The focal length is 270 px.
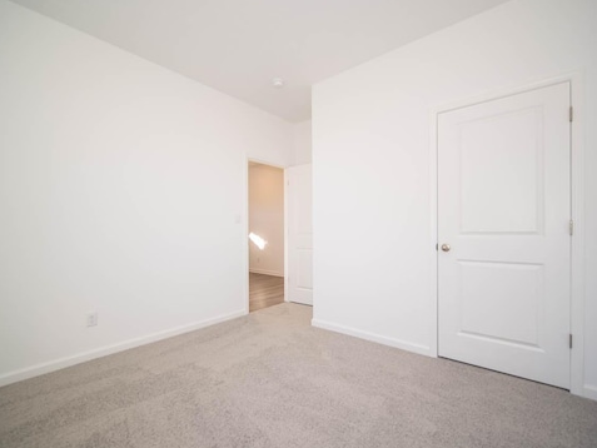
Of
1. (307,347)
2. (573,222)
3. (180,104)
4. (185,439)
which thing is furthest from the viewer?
(180,104)

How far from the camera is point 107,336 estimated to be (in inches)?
95.7

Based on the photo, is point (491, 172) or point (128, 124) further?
point (128, 124)

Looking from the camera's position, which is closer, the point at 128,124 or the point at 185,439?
the point at 185,439

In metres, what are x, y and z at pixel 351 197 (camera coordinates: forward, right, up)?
(2.90, 0.57, 0.28)

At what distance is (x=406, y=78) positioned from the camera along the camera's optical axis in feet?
8.31

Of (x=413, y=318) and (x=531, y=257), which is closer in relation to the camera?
(x=531, y=257)

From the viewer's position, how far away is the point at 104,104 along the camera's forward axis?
2.49 metres

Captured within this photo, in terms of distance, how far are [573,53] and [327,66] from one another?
1928mm

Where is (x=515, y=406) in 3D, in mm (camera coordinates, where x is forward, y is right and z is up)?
(1625, 1339, -1126)

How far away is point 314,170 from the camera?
3230 mm

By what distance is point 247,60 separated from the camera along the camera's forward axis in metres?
2.77

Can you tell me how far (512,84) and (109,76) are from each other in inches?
132

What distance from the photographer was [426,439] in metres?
1.37

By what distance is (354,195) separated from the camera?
2.87 metres

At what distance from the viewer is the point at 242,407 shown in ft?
5.41

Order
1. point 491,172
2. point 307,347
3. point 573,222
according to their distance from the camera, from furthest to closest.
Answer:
point 307,347, point 491,172, point 573,222

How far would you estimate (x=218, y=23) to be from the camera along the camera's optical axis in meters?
2.27

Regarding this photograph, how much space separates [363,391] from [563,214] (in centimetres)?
181

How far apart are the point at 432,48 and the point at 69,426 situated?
3.74m

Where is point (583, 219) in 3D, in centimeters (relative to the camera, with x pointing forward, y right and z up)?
(174, 185, 3)

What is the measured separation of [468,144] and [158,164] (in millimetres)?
2901

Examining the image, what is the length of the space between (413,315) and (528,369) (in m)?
0.83
